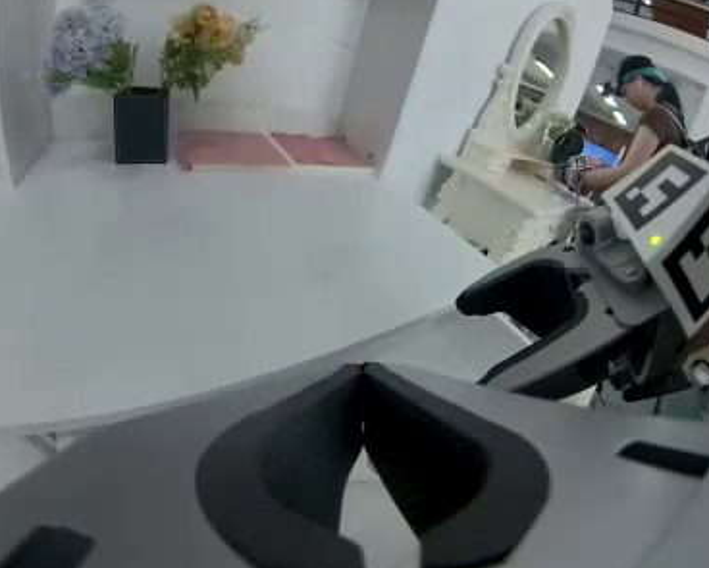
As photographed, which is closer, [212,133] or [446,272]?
[446,272]

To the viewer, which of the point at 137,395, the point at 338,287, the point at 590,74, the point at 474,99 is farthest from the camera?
the point at 590,74

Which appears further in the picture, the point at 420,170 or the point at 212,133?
the point at 420,170

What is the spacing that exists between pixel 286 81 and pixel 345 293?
1.905 feet

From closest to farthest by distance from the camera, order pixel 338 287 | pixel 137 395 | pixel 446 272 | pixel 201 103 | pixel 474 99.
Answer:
pixel 137 395, pixel 338 287, pixel 446 272, pixel 201 103, pixel 474 99

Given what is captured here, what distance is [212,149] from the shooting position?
499mm

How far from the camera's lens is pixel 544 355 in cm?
14.6

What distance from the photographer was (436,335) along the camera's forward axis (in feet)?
1.644

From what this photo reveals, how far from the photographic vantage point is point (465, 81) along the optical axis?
2.864ft

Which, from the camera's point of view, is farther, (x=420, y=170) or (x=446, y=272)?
(x=420, y=170)

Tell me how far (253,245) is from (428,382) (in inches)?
11.87

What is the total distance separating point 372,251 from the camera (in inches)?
16.07

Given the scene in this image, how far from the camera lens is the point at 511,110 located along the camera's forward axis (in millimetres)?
1049

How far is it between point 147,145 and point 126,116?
0.061 m

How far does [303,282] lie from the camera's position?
323 millimetres

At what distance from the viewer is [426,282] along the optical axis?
38.7 centimetres

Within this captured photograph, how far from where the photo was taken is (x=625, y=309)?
0.126 meters

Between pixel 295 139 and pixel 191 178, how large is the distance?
32.5 cm

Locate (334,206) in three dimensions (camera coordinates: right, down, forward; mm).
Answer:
(-35, -130, 478)

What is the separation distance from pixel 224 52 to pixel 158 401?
0.498 metres

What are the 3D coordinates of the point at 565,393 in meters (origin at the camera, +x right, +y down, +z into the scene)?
(0.116, 0.066, 0.141)

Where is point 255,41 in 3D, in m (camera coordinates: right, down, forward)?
(-0.226, -0.524, 0.483)

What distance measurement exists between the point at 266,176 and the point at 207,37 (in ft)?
0.837
